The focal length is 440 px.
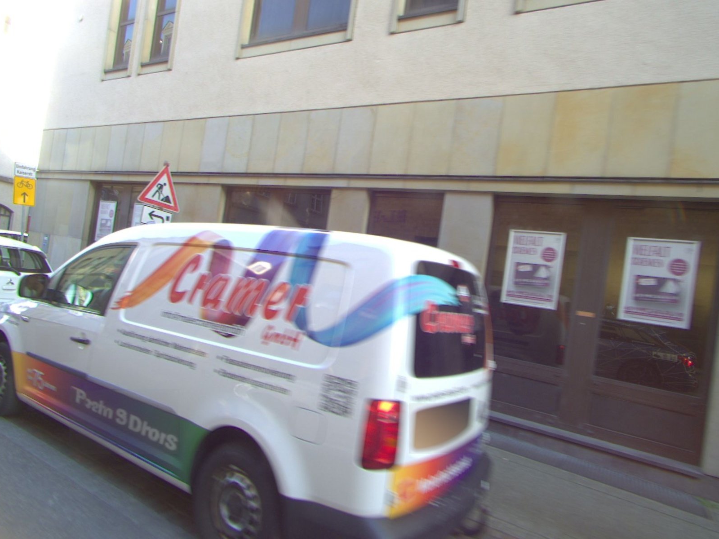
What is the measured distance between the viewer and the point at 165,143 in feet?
29.2

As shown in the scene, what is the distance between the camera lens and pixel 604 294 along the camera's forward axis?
4744 mm

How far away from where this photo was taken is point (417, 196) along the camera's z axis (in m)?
6.00

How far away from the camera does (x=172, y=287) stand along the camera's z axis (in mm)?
2894

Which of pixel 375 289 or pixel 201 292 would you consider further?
pixel 201 292

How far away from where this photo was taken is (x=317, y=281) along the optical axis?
2.35 meters

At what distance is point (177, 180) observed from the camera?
8.48 m

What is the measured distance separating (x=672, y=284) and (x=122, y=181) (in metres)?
9.86

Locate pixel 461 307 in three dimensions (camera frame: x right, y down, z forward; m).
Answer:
(0.57, 0.20, 2.45)

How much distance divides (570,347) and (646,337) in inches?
29.8

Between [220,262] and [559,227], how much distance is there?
394cm

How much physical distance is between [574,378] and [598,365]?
298 millimetres

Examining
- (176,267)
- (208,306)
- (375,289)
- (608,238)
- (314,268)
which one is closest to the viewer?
(375,289)

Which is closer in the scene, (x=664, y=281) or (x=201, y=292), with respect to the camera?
(x=201, y=292)

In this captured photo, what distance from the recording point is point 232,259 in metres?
2.74

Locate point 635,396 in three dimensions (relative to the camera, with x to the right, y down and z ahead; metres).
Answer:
(2.88, 1.27, 4.45)

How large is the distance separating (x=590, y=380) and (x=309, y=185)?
4.61 metres

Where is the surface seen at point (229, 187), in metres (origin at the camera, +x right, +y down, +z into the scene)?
(-2.28, -1.39, 8.03)

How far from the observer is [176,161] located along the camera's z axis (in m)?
8.62

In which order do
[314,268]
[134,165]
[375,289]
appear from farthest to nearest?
[134,165], [314,268], [375,289]

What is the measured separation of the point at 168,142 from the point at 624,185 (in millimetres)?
7836

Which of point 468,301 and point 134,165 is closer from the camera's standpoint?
point 468,301

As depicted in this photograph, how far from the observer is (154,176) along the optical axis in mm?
8760
